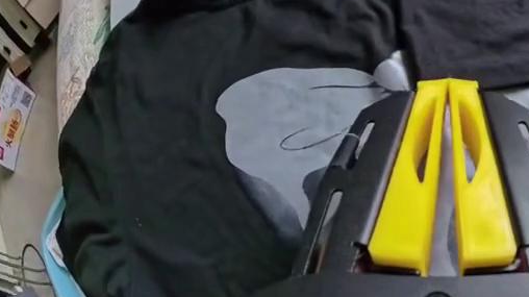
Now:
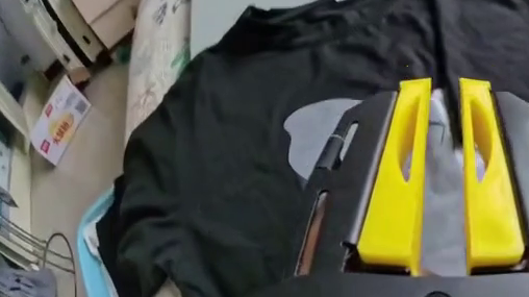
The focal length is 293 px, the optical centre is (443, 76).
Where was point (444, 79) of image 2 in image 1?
[402, 34]
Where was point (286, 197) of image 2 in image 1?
[229, 199]
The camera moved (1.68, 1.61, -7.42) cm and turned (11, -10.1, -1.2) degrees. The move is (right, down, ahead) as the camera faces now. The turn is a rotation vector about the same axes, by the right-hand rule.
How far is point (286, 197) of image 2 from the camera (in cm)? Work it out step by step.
Match in image 1: (229, 199)
Lens distortion: too large to triangulate
Depth by eye ≈ 31.2 cm
